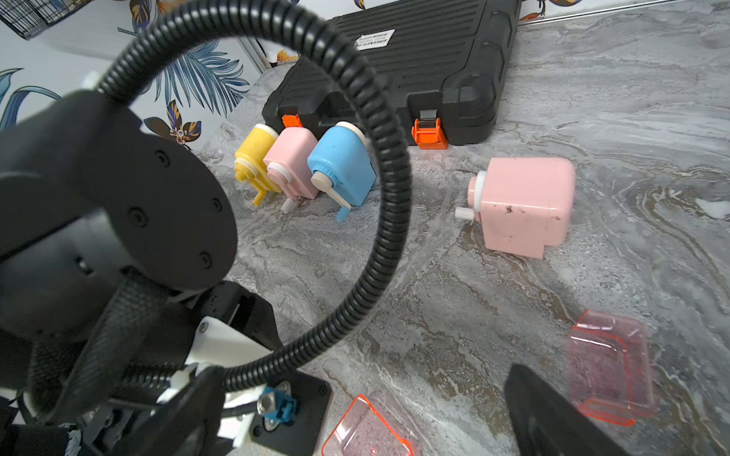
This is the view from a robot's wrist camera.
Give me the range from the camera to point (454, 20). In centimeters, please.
41.1 centimeters

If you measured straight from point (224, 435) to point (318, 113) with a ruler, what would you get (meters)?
0.391 meters

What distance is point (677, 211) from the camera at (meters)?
0.249 meters

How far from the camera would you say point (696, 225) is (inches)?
9.4 inches

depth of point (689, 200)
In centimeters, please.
25.1 centimeters

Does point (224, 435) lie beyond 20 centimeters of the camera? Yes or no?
no

